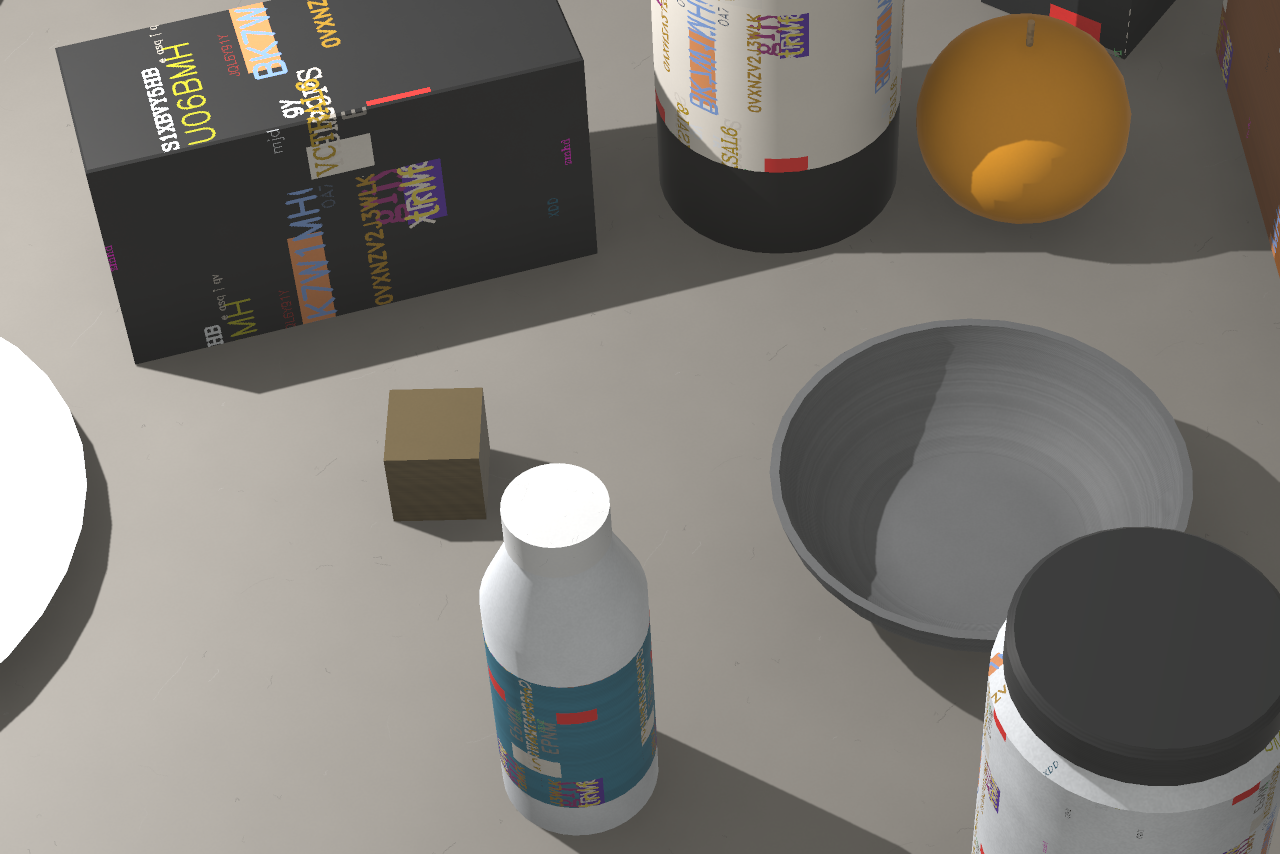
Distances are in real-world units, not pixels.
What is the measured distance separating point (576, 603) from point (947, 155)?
279mm

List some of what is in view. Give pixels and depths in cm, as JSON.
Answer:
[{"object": "bowl", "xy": [966, 470], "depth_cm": 91.7}, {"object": "bottle", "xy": [569, 656], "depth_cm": 76.7}]

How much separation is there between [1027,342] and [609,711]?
21.5cm

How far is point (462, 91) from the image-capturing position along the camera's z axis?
0.92 metres

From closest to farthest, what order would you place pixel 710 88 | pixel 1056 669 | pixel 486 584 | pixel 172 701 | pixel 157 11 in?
1. pixel 1056 669
2. pixel 486 584
3. pixel 172 701
4. pixel 710 88
5. pixel 157 11

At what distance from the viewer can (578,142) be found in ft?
3.13

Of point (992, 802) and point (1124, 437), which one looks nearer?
point (992, 802)

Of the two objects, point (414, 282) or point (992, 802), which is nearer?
point (992, 802)

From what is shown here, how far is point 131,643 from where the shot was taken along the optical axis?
34.96 inches

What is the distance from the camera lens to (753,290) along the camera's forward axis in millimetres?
981

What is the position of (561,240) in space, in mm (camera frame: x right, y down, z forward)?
(-28, -66, 985)

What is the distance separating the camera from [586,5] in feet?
3.57

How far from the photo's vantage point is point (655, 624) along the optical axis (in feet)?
2.90

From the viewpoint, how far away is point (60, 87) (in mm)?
1067

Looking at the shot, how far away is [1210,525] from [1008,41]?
0.18m

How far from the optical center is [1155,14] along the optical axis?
41.77 inches

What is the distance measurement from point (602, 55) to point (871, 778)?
1.138 feet

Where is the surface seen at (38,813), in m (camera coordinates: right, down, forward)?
(-0.184, 0.118, 0.846)
